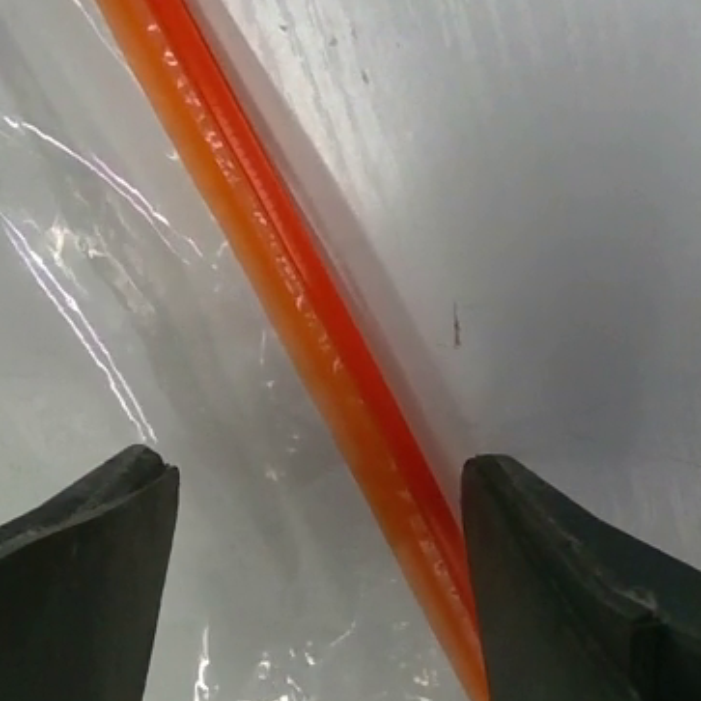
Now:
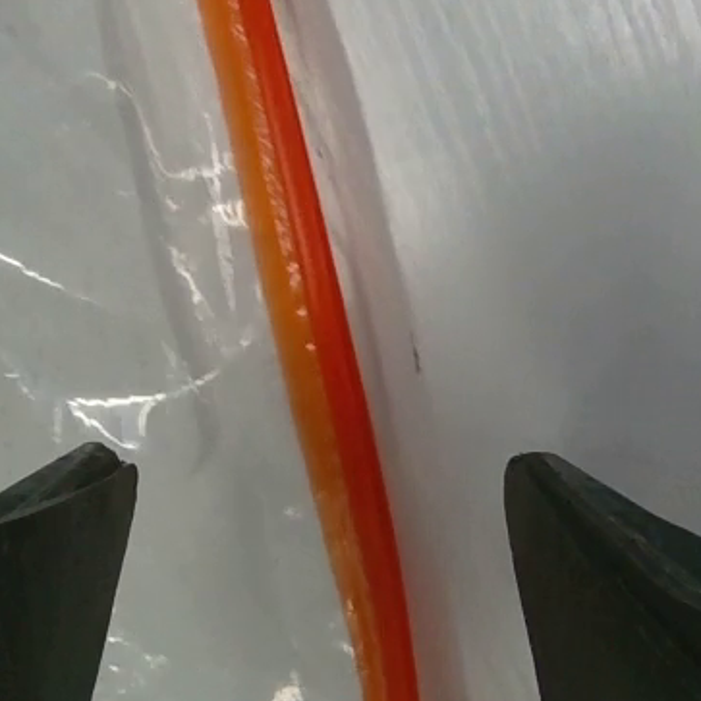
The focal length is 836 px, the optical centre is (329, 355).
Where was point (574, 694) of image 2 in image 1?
on the gripper
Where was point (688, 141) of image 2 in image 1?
out of view
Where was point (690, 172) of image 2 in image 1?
out of view
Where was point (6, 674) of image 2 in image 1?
on the gripper
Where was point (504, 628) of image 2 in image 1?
hidden
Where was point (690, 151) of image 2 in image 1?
out of view
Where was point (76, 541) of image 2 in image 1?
on the gripper
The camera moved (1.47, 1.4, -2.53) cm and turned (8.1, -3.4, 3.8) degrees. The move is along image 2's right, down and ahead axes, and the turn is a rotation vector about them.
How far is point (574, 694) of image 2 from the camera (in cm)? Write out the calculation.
In image 1: it moves with the camera, so can't triangulate
Depth ~ 10.9 cm
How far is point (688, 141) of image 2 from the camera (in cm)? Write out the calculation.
In image 1: out of view, so can't triangulate
Depth ~ 14.7 cm
